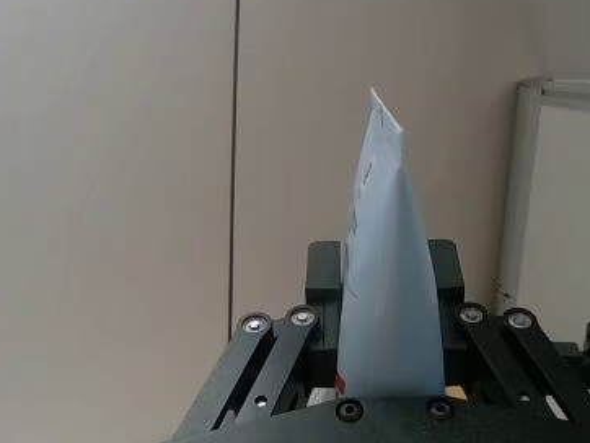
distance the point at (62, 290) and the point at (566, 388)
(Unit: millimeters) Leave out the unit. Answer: 470
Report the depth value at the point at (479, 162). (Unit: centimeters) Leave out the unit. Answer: 89.8
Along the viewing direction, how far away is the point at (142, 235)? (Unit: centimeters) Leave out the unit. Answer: 57.6
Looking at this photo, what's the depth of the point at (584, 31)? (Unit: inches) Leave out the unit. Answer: 38.5
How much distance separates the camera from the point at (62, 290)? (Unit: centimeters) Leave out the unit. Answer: 53.9
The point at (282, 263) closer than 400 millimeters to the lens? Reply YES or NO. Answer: NO.
